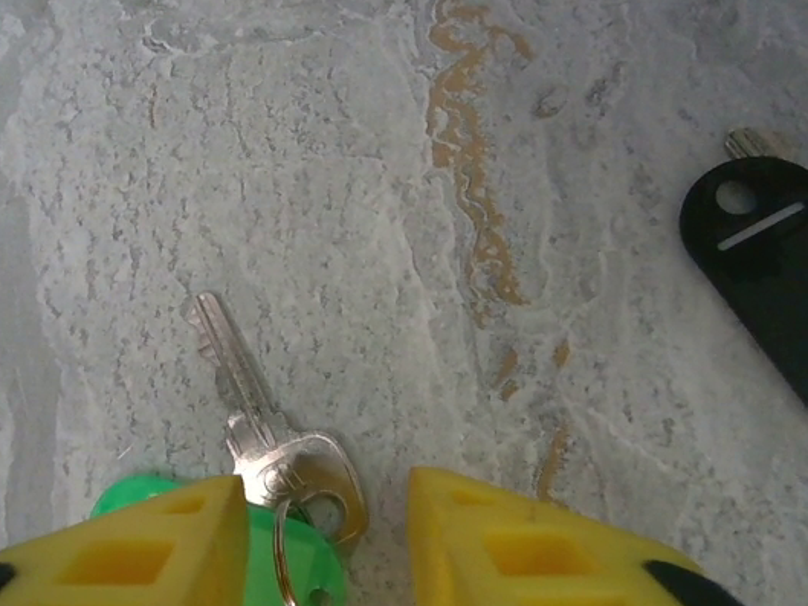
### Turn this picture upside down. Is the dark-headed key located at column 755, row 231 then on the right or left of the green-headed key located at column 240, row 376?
left

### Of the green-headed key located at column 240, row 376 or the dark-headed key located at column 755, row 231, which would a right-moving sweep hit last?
the dark-headed key

